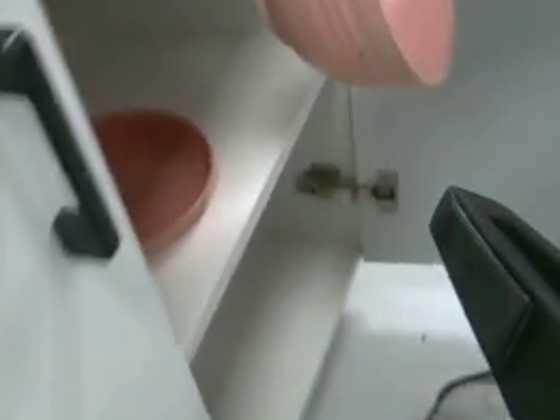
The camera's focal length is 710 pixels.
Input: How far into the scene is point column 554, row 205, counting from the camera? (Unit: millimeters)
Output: 727 mm
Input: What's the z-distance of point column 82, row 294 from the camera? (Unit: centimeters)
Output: 29.2 cm
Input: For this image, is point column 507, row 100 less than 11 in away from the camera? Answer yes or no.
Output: no
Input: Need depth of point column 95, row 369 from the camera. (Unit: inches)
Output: 12.1 in
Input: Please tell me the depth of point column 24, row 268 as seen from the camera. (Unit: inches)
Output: 9.9 in
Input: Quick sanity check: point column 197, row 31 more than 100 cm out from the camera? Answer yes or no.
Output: no
